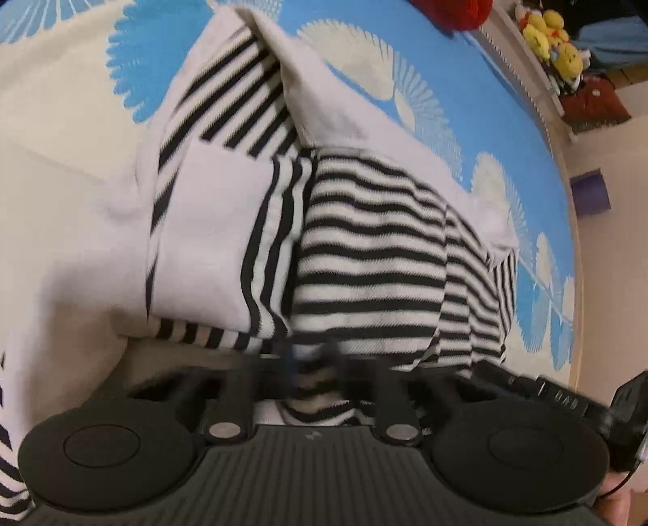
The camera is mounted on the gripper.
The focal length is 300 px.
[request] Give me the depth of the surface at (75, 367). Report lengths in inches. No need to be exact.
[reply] Depth: 4 in.
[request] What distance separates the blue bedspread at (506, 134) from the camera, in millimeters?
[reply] Around 533 mm.
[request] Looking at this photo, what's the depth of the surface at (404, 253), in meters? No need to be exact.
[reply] Its depth is about 0.17 m.
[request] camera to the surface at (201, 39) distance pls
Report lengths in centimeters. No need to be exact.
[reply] It's about 17 cm away.
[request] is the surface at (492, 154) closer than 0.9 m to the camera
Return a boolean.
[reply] true
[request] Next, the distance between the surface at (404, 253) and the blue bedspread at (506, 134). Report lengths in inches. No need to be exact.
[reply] 24 in
